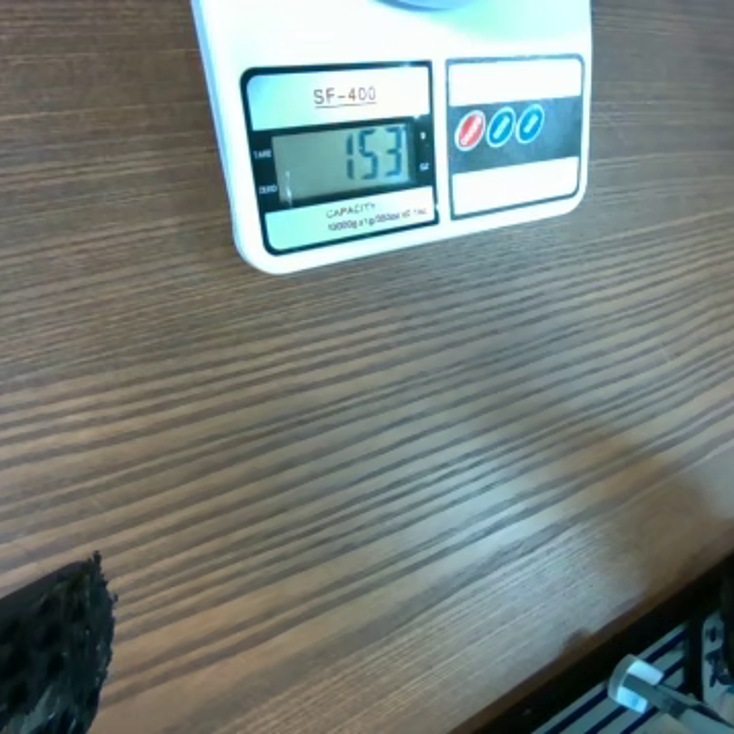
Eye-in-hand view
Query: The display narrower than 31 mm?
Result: yes
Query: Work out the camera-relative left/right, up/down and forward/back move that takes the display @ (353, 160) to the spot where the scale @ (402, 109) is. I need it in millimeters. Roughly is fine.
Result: 16 to the right, then 18 up, then 4 forward
